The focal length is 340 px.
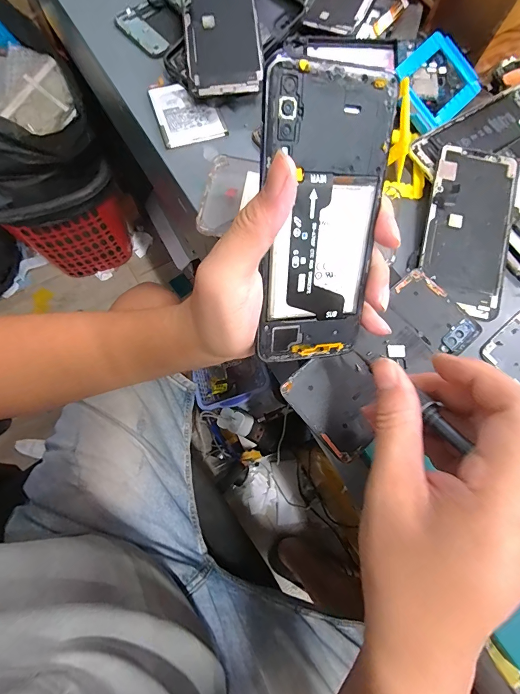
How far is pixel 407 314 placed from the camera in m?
0.277

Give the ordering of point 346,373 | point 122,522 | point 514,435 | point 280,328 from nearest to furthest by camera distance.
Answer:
point 514,435
point 280,328
point 346,373
point 122,522

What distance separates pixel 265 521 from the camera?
0.897m

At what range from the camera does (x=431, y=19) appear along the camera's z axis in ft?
1.181

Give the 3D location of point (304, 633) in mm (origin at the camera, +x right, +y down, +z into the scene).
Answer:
(56, 365, 437)

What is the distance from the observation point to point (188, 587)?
0.419 m

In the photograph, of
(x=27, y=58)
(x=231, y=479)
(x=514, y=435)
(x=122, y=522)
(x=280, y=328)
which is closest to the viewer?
(x=514, y=435)

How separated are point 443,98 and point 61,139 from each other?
0.604 meters

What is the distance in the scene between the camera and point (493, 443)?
14.8cm

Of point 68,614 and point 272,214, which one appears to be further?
point 68,614

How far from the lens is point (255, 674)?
1.292 feet

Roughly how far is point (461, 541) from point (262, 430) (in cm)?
59.9

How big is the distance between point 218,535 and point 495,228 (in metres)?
0.527

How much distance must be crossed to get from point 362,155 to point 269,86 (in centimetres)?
6.1

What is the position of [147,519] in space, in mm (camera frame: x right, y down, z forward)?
(-144, 222, 441)

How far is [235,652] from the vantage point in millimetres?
403

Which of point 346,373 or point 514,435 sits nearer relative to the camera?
point 514,435

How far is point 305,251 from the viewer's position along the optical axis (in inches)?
7.95

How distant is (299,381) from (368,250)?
0.340ft

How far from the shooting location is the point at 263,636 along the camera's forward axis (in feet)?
1.410

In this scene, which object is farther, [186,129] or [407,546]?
[186,129]

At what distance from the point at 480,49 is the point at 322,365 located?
1.174ft

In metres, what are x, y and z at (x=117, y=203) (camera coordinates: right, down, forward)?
(-0.413, -0.415, 0.990)
